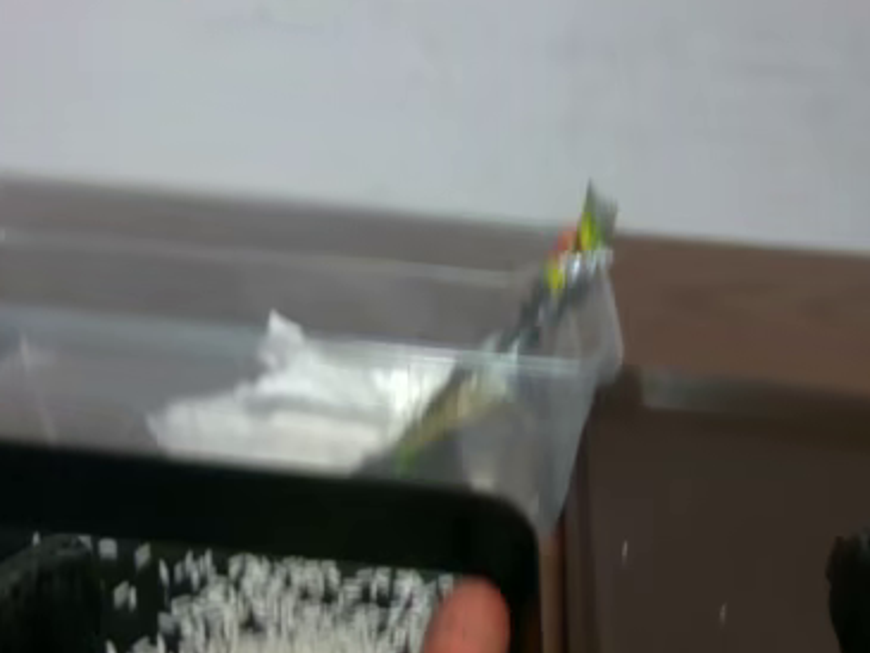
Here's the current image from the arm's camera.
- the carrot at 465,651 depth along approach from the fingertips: 0.10 m
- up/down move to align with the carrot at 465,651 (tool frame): 0.14 m down
